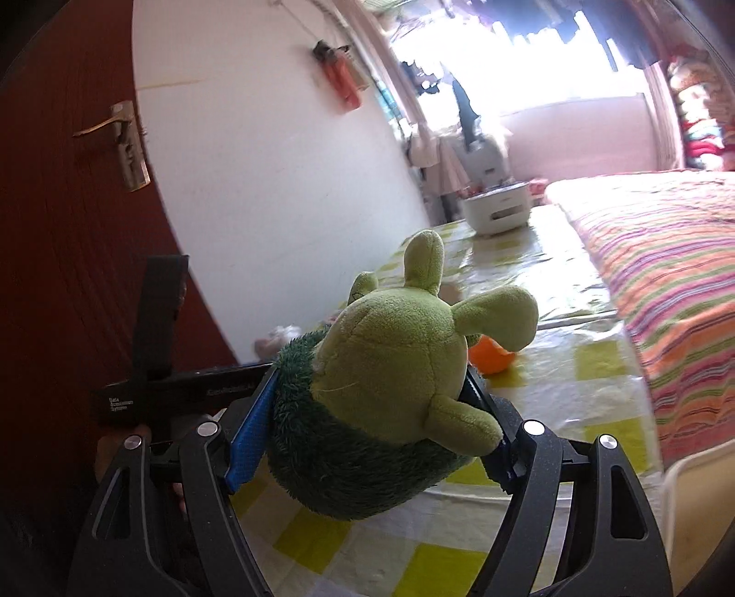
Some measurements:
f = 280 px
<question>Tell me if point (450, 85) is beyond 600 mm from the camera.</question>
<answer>Yes.</answer>
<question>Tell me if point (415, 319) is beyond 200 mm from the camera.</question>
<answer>No.</answer>
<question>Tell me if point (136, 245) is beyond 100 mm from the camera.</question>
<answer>Yes.</answer>
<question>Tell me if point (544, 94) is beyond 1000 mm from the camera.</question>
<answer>Yes.</answer>
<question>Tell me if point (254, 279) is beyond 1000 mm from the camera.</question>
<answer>No.</answer>
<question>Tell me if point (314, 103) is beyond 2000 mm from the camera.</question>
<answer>No.</answer>
